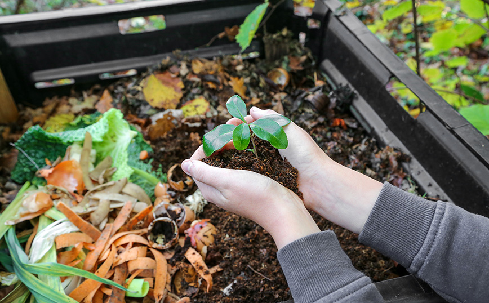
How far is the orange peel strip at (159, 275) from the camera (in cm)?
50.4
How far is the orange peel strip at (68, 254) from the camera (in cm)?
51.5
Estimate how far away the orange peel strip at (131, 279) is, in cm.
50.4
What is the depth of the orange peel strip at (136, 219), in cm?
56.3
